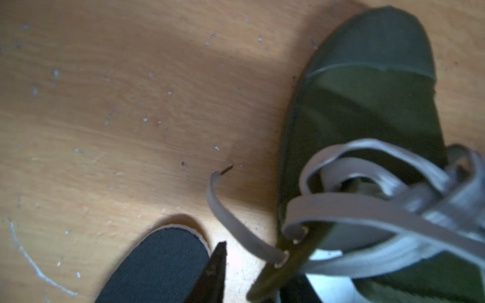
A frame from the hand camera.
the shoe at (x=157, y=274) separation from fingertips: 80 mm
